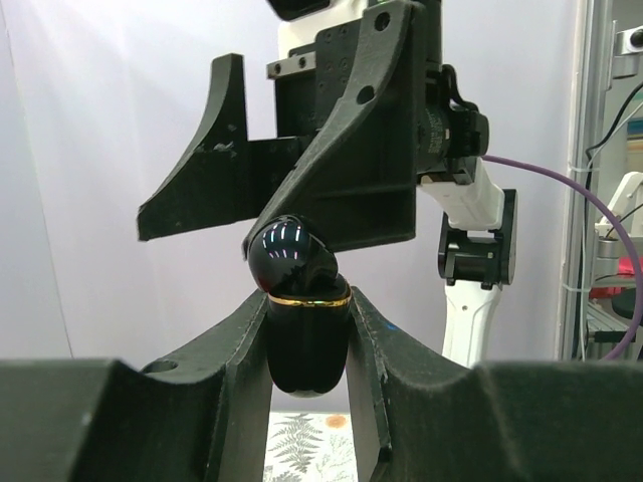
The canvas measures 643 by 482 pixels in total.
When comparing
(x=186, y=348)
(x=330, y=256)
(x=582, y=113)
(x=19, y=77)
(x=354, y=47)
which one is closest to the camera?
(x=186, y=348)

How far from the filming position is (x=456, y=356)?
1.643 feet

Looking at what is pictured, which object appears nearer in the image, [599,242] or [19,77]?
[599,242]

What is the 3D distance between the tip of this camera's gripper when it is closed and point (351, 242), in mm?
32

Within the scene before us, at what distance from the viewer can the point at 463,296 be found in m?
0.510

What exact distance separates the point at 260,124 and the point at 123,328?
1.783ft

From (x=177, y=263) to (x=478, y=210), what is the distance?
0.604 metres

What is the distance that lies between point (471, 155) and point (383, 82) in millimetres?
180

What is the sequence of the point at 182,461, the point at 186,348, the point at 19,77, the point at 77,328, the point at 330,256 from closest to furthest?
the point at 182,461, the point at 186,348, the point at 330,256, the point at 19,77, the point at 77,328

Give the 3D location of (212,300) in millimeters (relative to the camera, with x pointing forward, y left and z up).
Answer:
(823, 211, -117)

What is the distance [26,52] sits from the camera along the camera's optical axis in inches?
30.20

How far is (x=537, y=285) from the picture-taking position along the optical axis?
2.374 ft

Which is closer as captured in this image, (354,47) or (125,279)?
(354,47)

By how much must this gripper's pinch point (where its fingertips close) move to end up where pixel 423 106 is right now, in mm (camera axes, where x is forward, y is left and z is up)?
(24, -50, 79)

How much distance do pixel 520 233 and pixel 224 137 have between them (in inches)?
25.31

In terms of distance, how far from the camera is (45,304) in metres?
0.840

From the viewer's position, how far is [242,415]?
7.3 cm

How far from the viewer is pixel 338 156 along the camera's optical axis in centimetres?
15.8

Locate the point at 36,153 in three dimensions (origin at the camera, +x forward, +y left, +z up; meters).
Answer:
(0.810, 0.576, 0.191)

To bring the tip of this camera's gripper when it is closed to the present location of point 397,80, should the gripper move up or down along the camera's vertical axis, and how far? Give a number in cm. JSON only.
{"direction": "up", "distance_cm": 8.8}

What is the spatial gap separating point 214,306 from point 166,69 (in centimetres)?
47.2

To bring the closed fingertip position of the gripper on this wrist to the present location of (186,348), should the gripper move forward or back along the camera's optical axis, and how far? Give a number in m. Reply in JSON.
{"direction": "back", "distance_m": 0.063}

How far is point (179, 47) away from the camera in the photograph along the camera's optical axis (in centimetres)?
72.1

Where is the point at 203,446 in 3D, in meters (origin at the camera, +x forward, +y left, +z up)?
(0.058, 0.016, -0.030)

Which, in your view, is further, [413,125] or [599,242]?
[599,242]

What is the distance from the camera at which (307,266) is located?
0.104 meters

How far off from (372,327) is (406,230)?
8.7 centimetres
